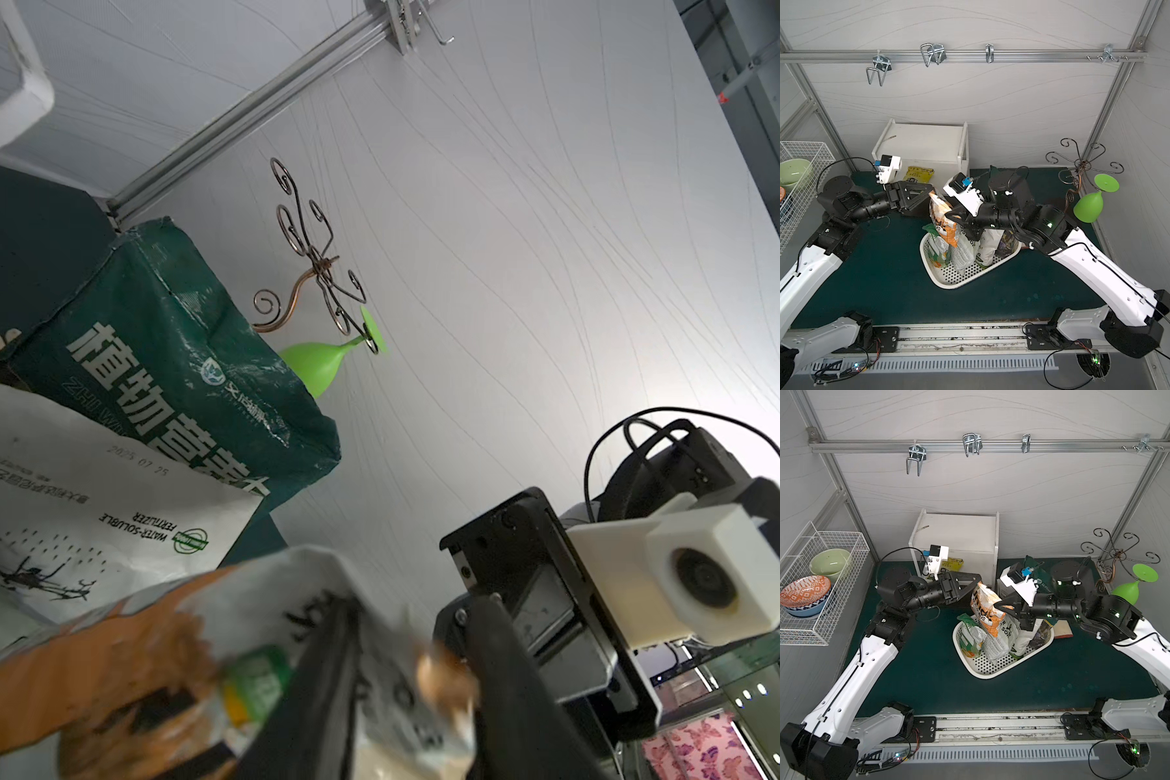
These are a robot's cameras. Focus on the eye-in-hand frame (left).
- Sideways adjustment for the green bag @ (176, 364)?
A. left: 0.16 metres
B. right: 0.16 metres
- A. left: 0.16 metres
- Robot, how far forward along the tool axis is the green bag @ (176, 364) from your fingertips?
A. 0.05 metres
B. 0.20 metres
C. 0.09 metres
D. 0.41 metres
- B. 0.20 metres
